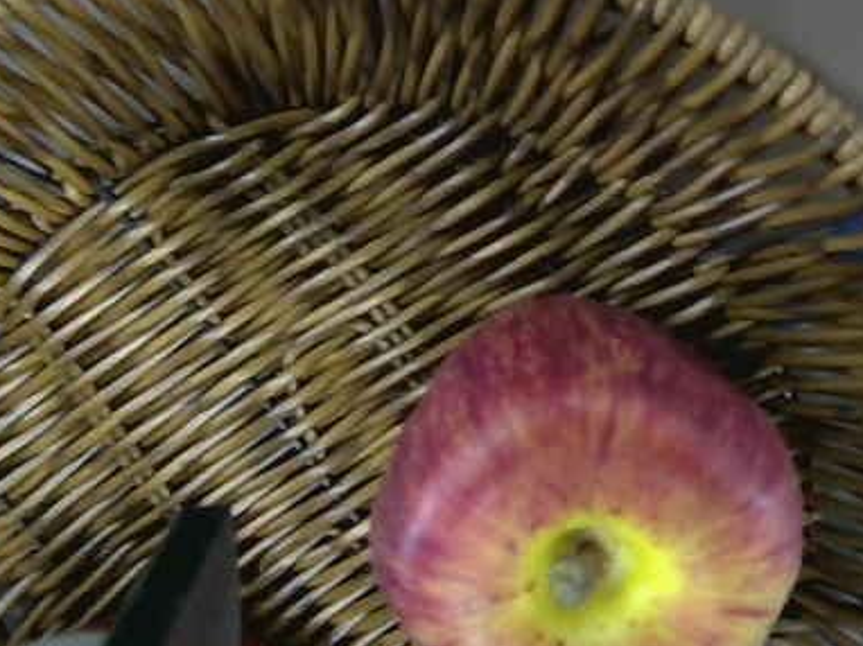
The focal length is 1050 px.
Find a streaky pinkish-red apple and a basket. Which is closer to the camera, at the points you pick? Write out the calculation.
Streaky pinkish-red apple: pixel (588, 511), depth: about 15.0 cm
Basket: pixel (141, 245), depth: about 20.5 cm
Comparison: 15.0 < 20.5
Answer: streaky pinkish-red apple
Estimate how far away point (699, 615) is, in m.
0.151
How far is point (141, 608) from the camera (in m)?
0.121
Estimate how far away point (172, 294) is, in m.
0.205
